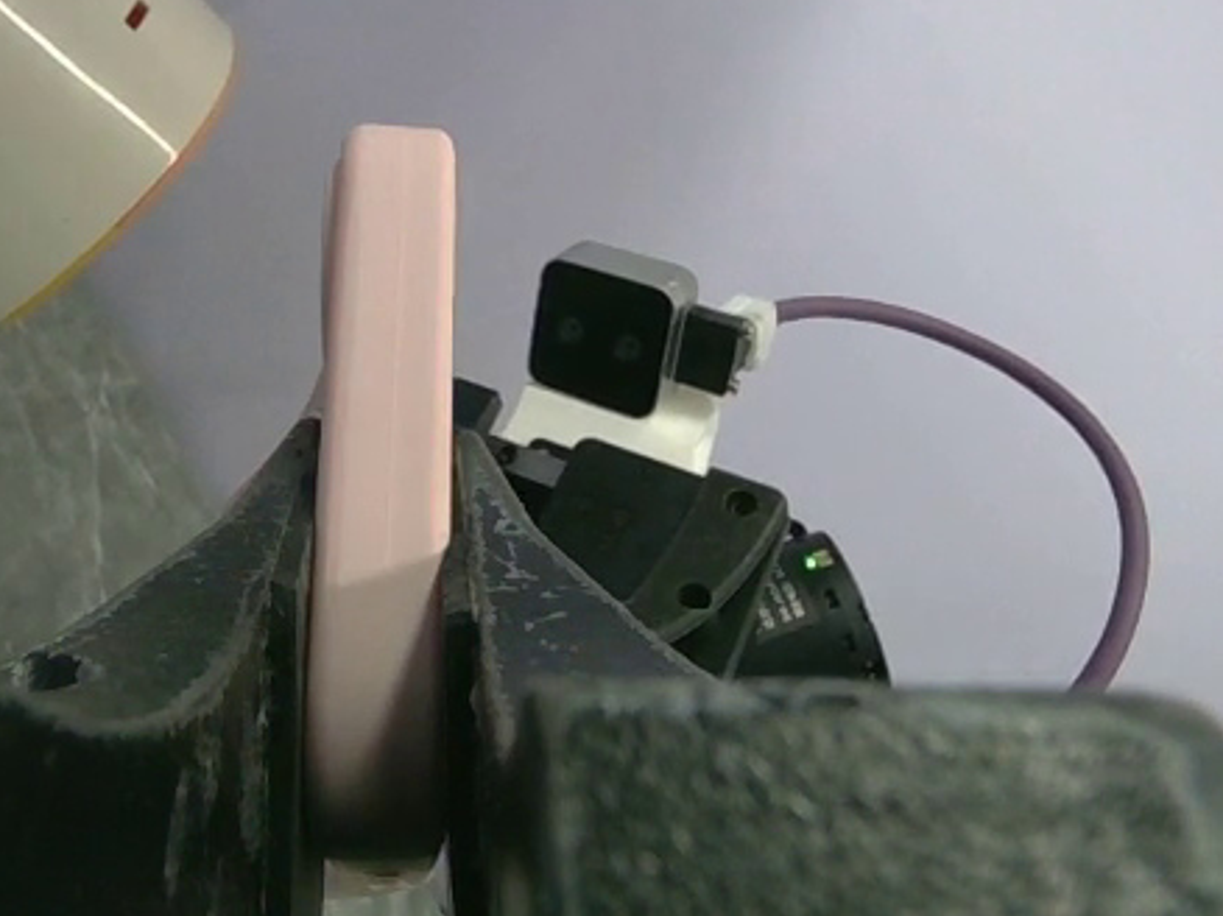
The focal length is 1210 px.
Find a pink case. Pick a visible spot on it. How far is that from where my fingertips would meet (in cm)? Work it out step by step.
Where the fingertips would meet: at (399, 445), depth ≈ 14.9 cm
Pink case: at (381, 506), depth ≈ 10.7 cm
Ahead = object depth - fingertip depth = 10.7 - 14.9 = -4.2 cm
Right of the fingertips ≈ 0.0 cm
Down from the fingertips ≈ 0.1 cm
Distance = √(ahead² + right² + down²) = √((-4.2)² + 0.0² + 0.1²) = 4.2 cm
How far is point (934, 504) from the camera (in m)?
0.80
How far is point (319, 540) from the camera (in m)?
0.11
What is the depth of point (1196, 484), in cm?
77.3
